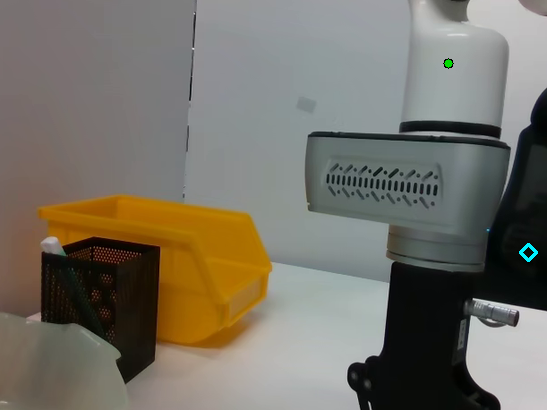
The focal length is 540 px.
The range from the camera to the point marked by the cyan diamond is 82.4 inches.
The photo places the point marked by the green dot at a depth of 12.0 inches.
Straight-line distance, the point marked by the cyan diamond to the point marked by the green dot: 79.0 inches.
